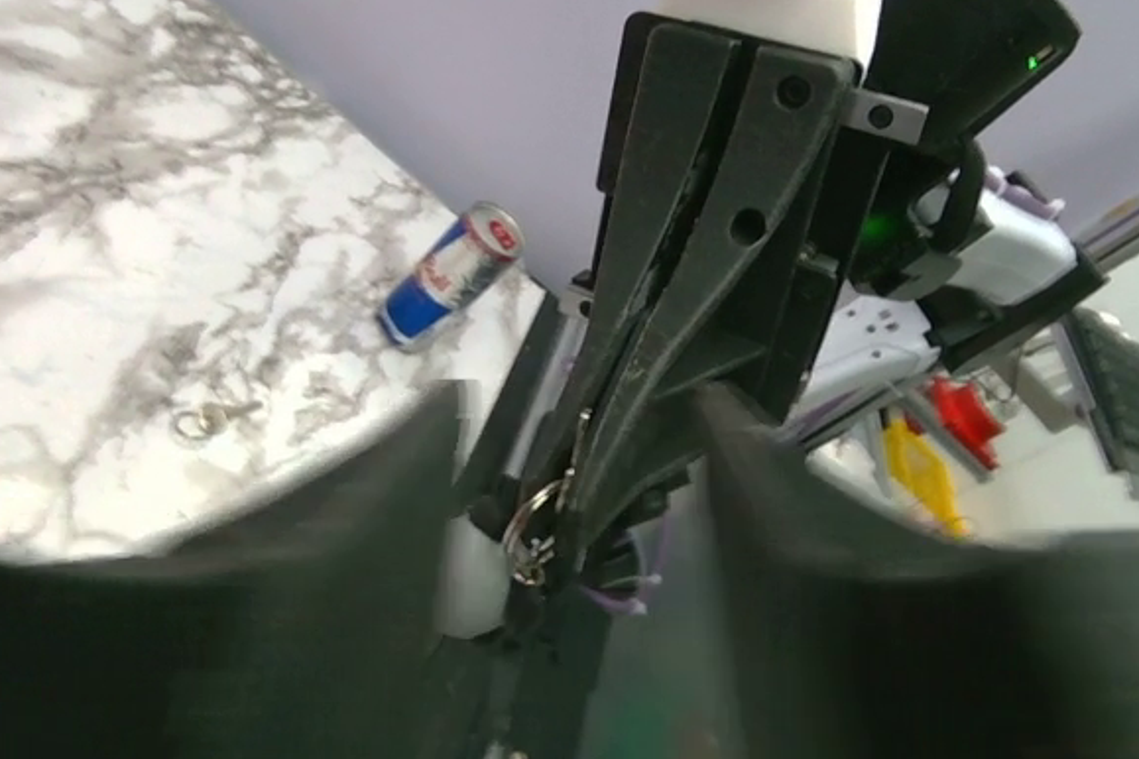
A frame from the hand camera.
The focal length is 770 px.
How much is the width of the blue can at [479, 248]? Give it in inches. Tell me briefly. The true width of the blue can at [479, 248] is 1.9 inches.
